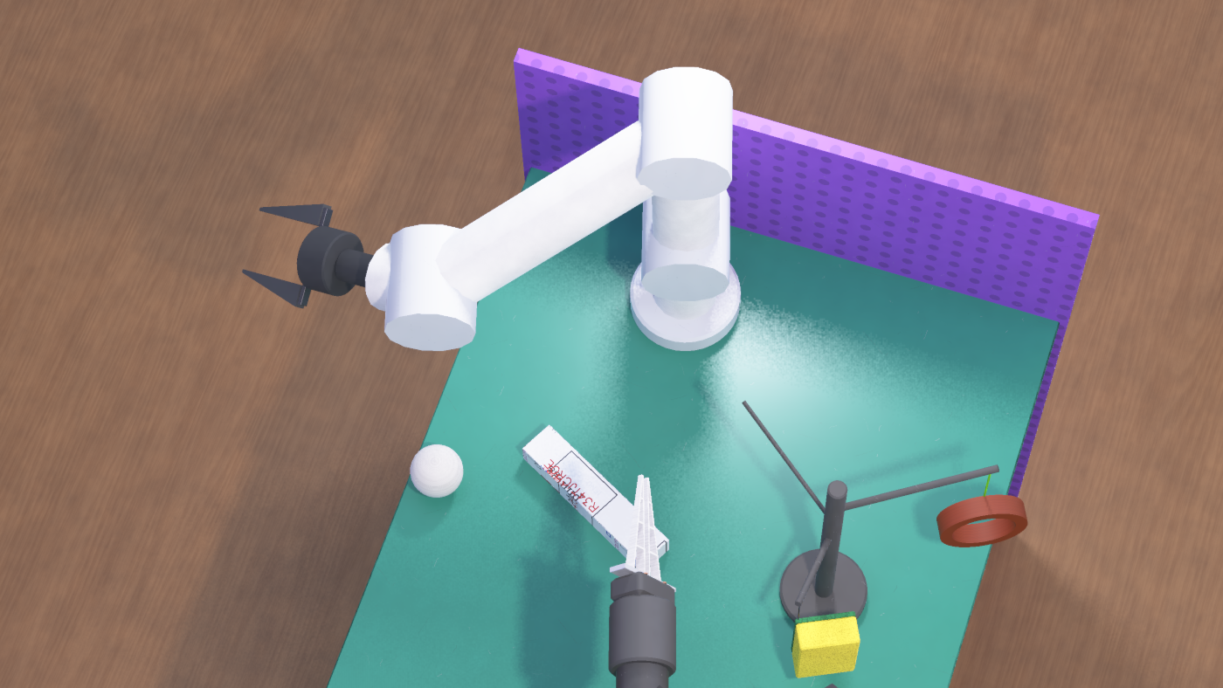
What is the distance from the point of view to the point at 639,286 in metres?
3.867

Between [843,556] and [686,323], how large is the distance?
0.366 m

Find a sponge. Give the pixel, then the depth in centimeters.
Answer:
[825,644], 351.8 centimeters

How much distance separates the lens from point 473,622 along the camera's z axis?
3.720 m

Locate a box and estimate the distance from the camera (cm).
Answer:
[585,489], 375.3 cm

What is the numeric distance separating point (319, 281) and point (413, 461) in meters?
0.267

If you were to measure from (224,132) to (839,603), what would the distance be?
5.411ft

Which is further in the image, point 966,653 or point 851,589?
point 966,653

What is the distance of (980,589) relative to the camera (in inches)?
179.44

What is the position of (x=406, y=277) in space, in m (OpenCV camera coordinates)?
(-0.243, -0.079, 3.559)

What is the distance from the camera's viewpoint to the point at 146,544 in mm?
4612

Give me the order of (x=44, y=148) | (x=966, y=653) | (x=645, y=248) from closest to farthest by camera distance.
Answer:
(x=645, y=248) → (x=966, y=653) → (x=44, y=148)

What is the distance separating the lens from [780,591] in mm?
3717

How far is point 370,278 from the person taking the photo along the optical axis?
3.603 m

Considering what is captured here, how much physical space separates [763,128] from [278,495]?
4.220 feet

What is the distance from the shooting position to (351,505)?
463.2 cm

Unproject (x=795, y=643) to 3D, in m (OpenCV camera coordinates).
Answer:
(0.218, 0.356, 3.565)

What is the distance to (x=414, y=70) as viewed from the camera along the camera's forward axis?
16.232ft

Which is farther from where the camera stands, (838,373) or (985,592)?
(985,592)
